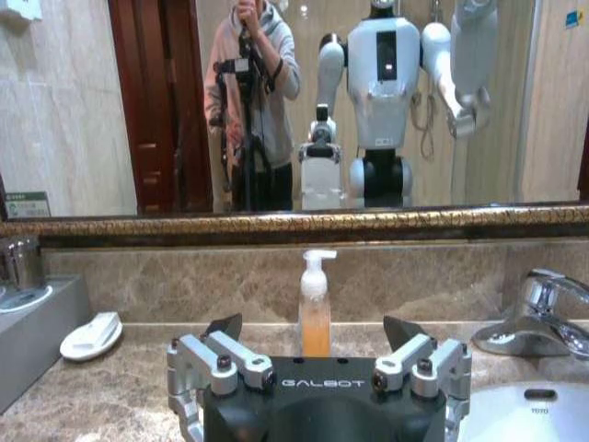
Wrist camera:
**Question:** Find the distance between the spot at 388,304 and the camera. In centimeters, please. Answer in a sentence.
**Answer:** Looking through the camera, the spot at 388,304 is about 43.4 centimeters away.

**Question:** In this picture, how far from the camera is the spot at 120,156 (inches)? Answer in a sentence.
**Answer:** From the viewpoint of this photo, the spot at 120,156 is 32.8 inches away.

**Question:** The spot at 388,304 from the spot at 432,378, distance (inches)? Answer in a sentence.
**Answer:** In the real scene, the spot at 388,304 and the spot at 432,378 are separated by 13.7 inches, point to point.

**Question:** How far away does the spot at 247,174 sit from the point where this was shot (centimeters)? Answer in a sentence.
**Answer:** The spot at 247,174 appears at a camera distance of 116.6 centimeters.

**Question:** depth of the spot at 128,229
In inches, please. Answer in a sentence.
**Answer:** The spot at 128,229 lies at roughly 17.3 inches from the camera.

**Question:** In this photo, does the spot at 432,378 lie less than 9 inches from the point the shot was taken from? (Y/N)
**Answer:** Y.

